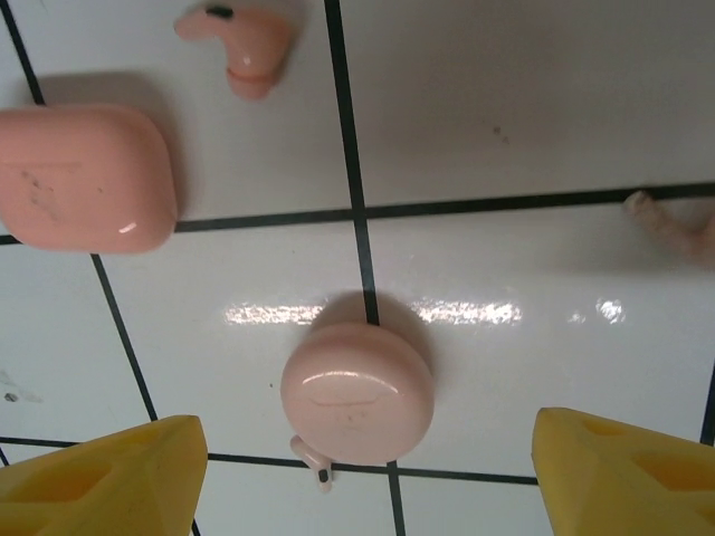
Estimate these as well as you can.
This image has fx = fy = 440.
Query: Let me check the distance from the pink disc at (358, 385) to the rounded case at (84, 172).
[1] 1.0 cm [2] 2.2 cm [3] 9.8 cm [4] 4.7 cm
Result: [3]
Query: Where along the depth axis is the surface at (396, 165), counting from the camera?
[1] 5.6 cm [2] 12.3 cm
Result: [2]
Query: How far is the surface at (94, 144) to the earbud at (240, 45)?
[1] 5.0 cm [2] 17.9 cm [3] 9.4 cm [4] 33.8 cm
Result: [1]
